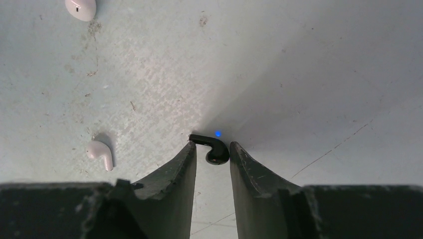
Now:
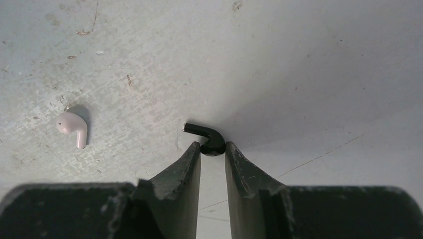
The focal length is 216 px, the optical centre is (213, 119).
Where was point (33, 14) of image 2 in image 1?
[57, 68]
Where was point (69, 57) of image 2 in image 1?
[86, 95]
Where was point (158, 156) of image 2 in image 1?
hidden
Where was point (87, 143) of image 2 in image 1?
[113, 165]
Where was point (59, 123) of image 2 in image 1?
[87, 151]
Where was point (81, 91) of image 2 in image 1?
[100, 121]
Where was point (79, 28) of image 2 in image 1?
[88, 71]
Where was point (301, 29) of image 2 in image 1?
[268, 27]
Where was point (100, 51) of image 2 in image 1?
[106, 85]
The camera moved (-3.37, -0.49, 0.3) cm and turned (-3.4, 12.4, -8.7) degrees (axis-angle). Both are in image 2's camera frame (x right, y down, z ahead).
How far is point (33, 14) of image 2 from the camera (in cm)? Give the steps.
Match in image 1: (57, 68)
Lens distortion: small
Corrected for the turn = (57, 68) rotated by (3.4, -12.4, 8.7) degrees = (-20, 9)
Parallax in x = -20 - 33 = -53 px
Pixels from centre = -20 - 213 = -233 px
Depth = (focal length * move right - pixels from centre * move ahead) / parallax = (216 * (-3.37) - (-233) * 0.3) / (-53) = (-727.92 - (-69.9)) / (-53) = -658.02 / (-53) = 12.4 cm
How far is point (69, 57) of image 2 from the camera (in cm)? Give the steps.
Match in image 1: (86, 95)
Lens distortion: small
Corrected for the turn = (86, 95) rotated by (3.4, -12.4, 8.7) degrees = (18, 50)
Parallax in x = 18 - 69 = -51 px
Pixels from centre = 18 - 213 = -195 px
Depth = (focal length * move right - pixels from centre * move ahead) / parallax = (216 * (-3.37) - (-195) * 0.3) / (-51) = (-727.92 - (-58.5)) / (-51) = -669.42 / (-51) = 13.1 cm
